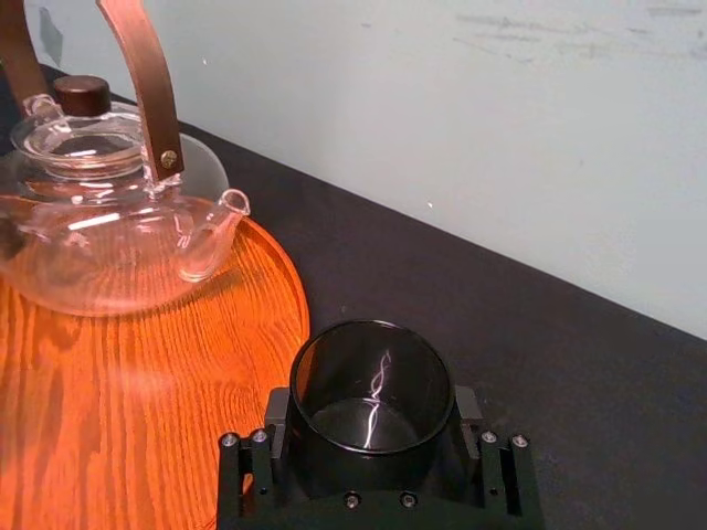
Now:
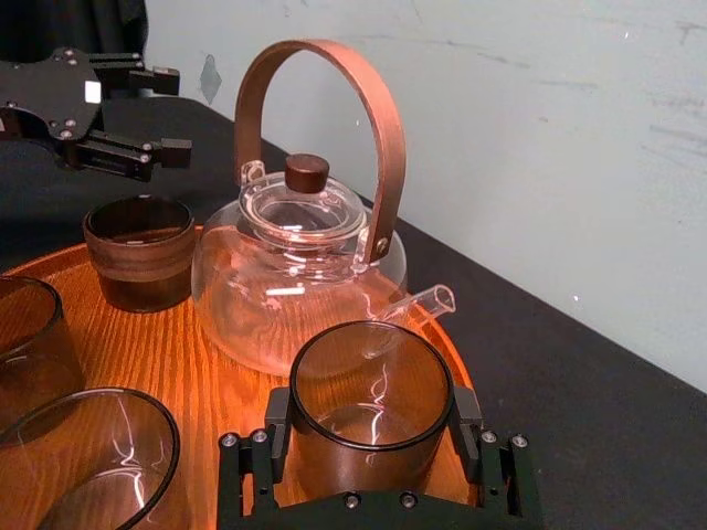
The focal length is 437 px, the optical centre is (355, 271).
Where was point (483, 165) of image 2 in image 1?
[324, 84]
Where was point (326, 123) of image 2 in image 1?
[175, 67]
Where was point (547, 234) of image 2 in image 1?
[393, 146]
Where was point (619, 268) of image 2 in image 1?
[458, 167]
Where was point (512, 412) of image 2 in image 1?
[353, 316]
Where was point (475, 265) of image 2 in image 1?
[336, 190]
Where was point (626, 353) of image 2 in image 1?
[476, 249]
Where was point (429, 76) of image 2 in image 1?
out of view
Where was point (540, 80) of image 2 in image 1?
out of view
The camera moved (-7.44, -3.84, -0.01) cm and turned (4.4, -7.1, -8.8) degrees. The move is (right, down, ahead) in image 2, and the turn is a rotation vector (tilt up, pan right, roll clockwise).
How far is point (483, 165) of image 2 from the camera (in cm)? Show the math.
In image 1: (324, 84)
Lens distortion: small
Corrected for the turn = (324, 84) rotated by (-4.4, 7.1, 8.8) degrees = (404, 124)
Disparity in x = 404 - 483 = -79 px
Pixels from centre = 404 - 355 = 49 px
Depth = (focal length × move right - pixels from centre × move ahead) / disparity = (437 × (-7.44) - 49 × (-0.01)) / (-79) = (-3251.28 - (-0.49)) / (-79) = -3250.79 / (-79) = 41.1 cm
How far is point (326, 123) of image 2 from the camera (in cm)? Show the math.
In image 1: (175, 67)
Lens distortion: small
Corrected for the turn = (175, 67) rotated by (-4.4, 7.1, 8.8) degrees = (268, 94)
Disparity in x = 268 - 326 = -58 px
Pixels from centre = 268 - 355 = -87 px
Depth = (focal length × move right - pixels from centre × move ahead) / disparity = (437 × (-7.44) - (-87) × (-0.01)) / (-58) = (-3251.28 - 0.87) / (-58) = -3252.15 / (-58) = 56.1 cm
